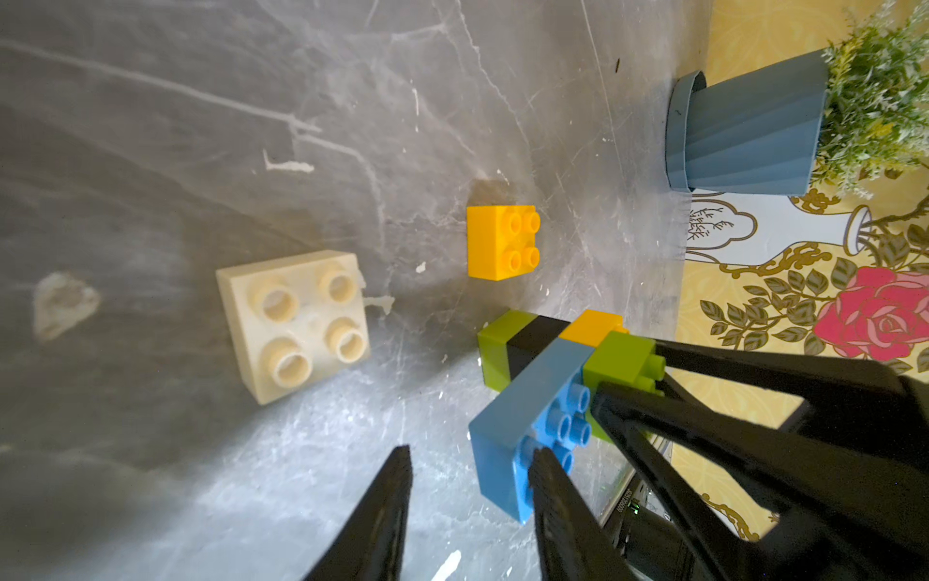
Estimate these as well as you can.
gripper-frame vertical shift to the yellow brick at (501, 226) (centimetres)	up by 4
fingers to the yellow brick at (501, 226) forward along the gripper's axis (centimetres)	8
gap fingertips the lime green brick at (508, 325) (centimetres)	9
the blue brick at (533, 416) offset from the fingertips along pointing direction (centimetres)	2
